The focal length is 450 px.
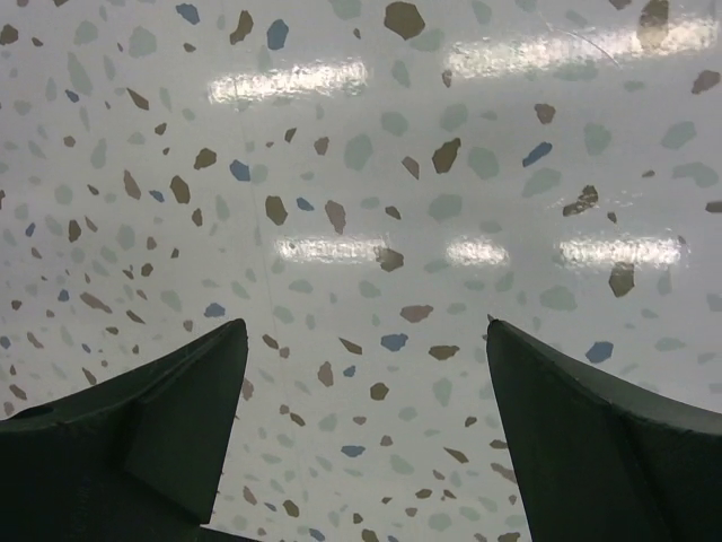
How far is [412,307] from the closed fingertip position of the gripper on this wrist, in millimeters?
131

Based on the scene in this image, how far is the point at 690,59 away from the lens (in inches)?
7.65

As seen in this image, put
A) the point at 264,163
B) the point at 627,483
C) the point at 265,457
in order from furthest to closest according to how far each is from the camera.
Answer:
1. the point at 265,457
2. the point at 264,163
3. the point at 627,483

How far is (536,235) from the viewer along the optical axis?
0.788 ft

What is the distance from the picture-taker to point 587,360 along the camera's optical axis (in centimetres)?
25.6

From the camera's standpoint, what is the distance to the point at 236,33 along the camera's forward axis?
0.813 feet

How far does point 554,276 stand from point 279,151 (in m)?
0.175

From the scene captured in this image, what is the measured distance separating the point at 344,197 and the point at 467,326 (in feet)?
0.354

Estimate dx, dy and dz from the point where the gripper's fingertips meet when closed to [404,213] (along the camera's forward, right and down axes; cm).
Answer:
(10.8, 2.1, -5.5)

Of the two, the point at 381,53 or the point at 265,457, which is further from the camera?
the point at 265,457

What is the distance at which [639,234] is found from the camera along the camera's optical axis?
225 mm

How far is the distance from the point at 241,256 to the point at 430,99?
158 millimetres

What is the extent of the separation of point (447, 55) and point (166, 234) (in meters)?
0.220

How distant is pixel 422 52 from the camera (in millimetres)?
224

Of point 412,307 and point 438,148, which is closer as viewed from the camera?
point 438,148

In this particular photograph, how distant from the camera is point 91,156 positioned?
30.7cm

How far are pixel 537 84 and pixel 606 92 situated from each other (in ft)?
0.104

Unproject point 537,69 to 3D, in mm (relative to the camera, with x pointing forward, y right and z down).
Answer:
(212, 81, -101)

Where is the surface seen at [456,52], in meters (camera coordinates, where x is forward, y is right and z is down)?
(0.220, 0.043, -0.112)

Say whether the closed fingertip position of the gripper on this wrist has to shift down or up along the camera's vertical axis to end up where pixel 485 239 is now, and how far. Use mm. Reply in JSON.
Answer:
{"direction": "up", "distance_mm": 39}

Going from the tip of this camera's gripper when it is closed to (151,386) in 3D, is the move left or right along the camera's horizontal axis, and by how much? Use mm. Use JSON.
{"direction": "left", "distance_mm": 43}

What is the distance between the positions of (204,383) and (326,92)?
7.35 inches

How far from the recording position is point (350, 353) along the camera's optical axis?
0.303m

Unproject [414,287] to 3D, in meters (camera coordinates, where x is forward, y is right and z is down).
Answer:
(0.271, 0.027, 0.006)

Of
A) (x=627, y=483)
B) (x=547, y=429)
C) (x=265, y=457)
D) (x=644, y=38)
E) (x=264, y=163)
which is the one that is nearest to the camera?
(x=627, y=483)

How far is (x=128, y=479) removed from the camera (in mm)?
78
